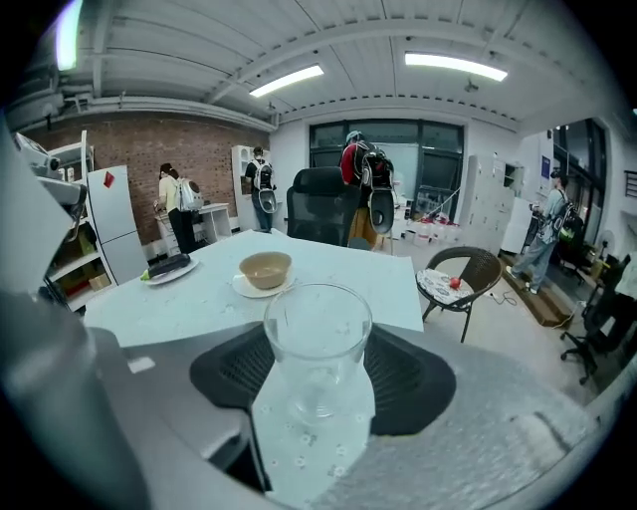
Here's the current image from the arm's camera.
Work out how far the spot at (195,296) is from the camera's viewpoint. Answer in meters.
The spot at (195,296) sits about 0.273m away.
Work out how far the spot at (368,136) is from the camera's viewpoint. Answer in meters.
The spot at (368,136) sits about 2.871m away.
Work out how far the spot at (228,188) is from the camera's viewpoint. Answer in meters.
The spot at (228,188) sits about 2.902m away.
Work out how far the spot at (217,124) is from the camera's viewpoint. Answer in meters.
The spot at (217,124) sits about 2.181m away.
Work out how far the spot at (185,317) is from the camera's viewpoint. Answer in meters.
The spot at (185,317) sits about 0.218m away.
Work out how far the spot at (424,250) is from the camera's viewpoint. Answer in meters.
The spot at (424,250) sits about 2.326m away.
